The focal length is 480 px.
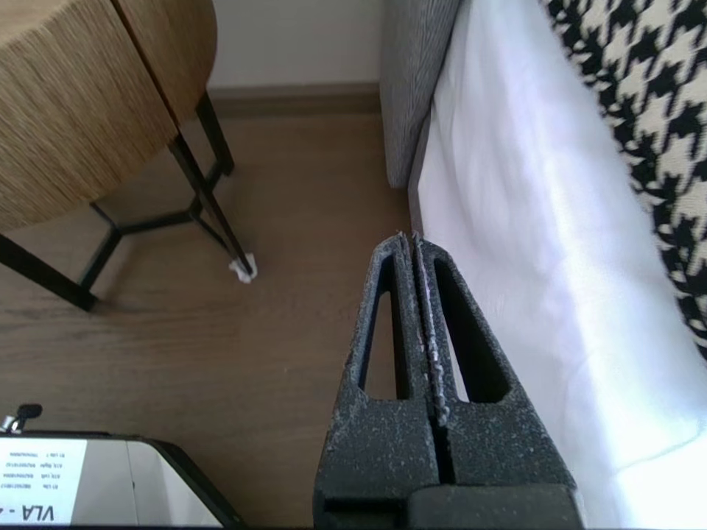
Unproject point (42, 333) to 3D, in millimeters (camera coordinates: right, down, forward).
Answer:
(-529, 117, 811)

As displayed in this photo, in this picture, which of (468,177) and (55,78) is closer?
(55,78)

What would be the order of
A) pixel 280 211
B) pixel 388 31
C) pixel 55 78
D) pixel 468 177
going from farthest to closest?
pixel 280 211, pixel 388 31, pixel 468 177, pixel 55 78

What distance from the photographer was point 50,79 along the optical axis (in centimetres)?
30.7

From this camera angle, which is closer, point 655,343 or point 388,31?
point 655,343

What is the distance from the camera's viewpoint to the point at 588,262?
254 mm

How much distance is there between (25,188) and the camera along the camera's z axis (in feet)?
1.181

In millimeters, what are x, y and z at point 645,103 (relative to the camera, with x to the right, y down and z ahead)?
(127, -70, 203)

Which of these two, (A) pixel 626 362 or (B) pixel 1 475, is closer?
(A) pixel 626 362

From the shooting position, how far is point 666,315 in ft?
0.750

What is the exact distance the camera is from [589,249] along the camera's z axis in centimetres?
25.5

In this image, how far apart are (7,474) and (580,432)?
537 mm

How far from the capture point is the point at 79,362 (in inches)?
31.12

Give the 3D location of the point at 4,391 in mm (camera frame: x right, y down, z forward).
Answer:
(-566, 206, 771)

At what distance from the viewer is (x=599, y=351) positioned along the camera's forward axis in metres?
0.237

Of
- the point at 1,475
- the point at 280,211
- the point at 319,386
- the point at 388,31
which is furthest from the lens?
the point at 280,211

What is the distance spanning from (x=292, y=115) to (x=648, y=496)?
952 mm

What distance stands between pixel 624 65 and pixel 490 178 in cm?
14.5

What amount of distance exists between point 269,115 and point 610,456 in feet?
3.094

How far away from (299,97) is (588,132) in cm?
81.1

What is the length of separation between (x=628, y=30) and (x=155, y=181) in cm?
85.6

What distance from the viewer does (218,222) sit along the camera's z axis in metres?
0.662

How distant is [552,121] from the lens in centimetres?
28.6
